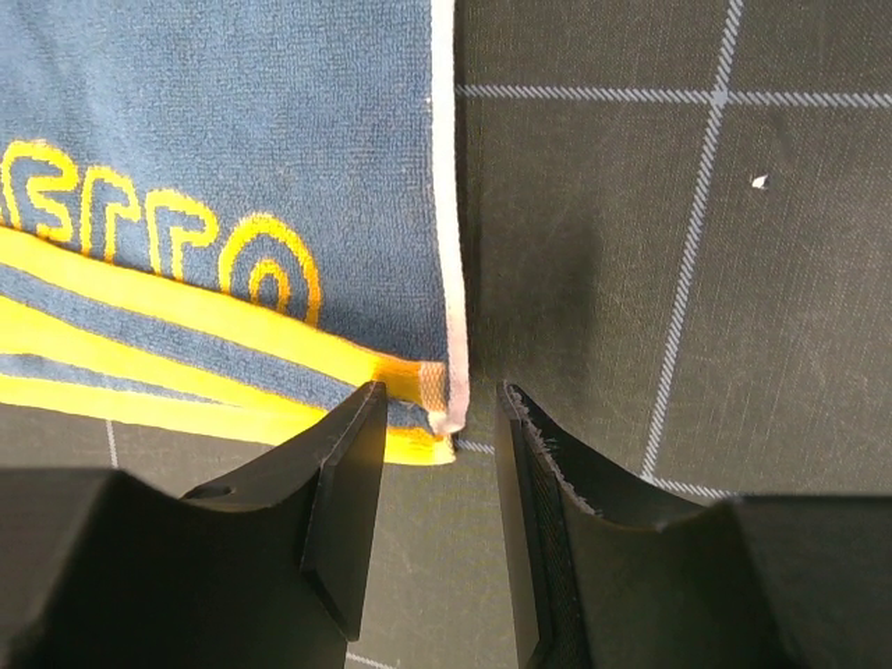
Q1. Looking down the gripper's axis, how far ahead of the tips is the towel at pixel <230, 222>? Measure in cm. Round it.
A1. 6 cm

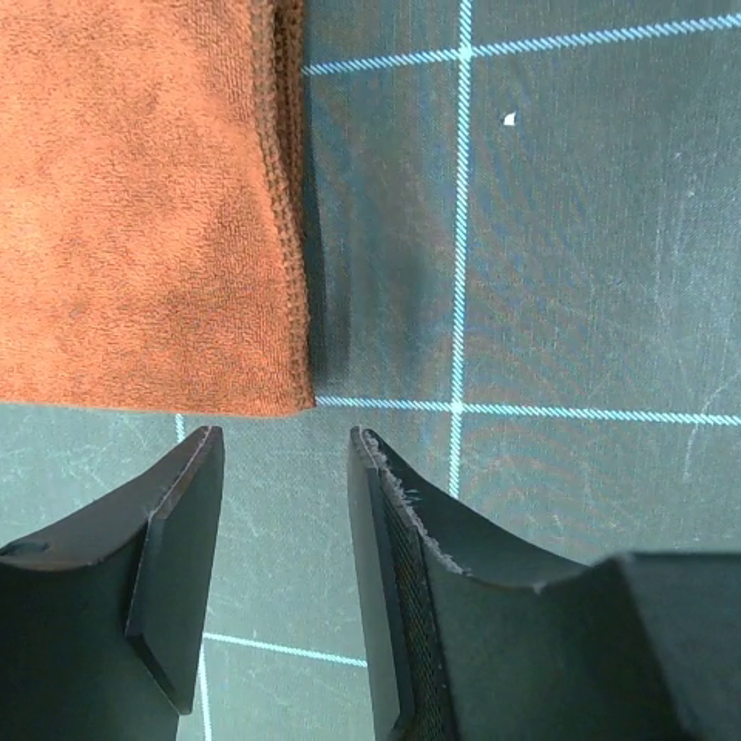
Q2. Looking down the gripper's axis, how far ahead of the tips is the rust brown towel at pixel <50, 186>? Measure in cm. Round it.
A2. 10 cm

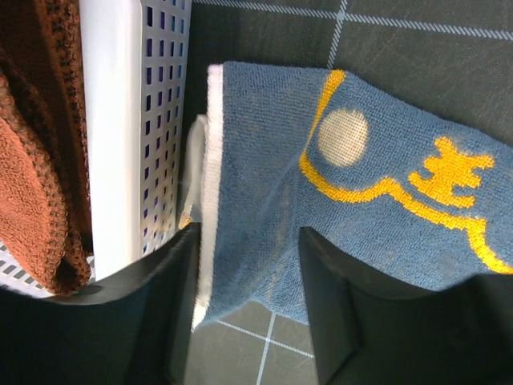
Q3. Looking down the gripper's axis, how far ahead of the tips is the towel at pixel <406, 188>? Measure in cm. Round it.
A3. 2 cm

